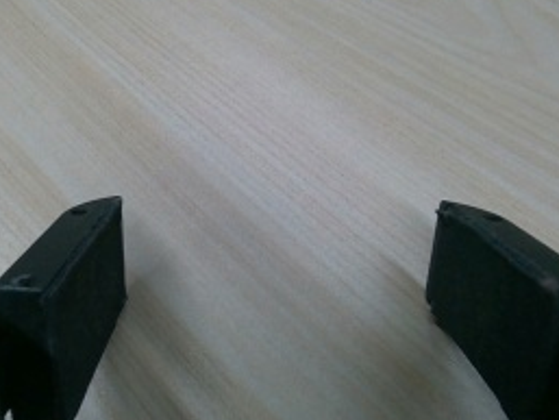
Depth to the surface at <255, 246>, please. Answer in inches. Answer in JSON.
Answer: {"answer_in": 4.4}
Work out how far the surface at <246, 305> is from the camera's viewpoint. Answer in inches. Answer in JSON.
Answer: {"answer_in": 4.1}
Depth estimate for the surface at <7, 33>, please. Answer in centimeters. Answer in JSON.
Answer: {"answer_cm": 13.6}
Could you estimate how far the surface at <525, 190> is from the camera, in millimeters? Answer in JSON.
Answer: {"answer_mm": 126}
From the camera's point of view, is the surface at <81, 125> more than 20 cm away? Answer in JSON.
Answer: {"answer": false}
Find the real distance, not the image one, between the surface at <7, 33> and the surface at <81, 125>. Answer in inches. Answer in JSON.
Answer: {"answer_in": 1.8}
